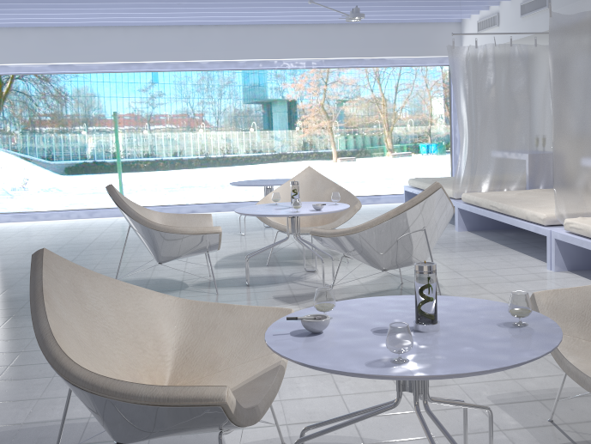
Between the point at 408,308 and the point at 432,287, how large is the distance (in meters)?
0.29

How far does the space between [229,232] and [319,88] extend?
439 centimetres

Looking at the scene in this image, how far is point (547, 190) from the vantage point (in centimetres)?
726

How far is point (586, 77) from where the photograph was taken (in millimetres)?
5354

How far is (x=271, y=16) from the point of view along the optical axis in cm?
959

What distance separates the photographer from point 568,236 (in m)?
5.18

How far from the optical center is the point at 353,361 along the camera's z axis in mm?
1861

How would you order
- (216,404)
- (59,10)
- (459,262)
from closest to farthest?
(216,404)
(459,262)
(59,10)

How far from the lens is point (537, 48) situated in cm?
753

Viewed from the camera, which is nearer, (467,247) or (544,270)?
(544,270)

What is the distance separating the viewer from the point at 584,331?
2672mm

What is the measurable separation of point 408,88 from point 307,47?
102 inches

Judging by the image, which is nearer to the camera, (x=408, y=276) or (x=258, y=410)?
(x=258, y=410)

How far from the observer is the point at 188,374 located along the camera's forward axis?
261 centimetres

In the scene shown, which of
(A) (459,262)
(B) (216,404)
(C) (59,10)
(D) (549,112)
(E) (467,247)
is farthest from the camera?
(C) (59,10)

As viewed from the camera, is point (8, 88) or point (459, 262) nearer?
point (459, 262)

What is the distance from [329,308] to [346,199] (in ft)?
14.0

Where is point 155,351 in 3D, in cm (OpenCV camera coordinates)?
(-47, 44, 262)

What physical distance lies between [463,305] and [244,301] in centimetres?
271

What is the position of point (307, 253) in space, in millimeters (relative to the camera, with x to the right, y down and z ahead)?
(107, 277, 6673)

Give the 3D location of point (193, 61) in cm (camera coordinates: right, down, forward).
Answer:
(-133, -210, 1002)

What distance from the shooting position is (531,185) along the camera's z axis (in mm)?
7696

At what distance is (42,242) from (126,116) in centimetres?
402
